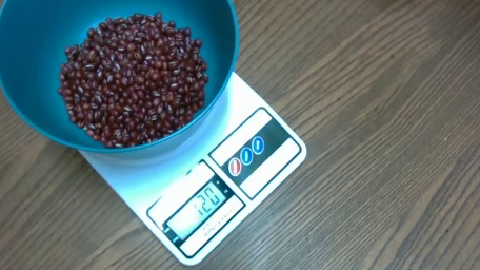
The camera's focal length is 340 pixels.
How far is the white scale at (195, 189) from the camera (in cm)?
30.2
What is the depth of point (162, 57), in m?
0.28
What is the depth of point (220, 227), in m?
0.29
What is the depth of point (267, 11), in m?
0.36
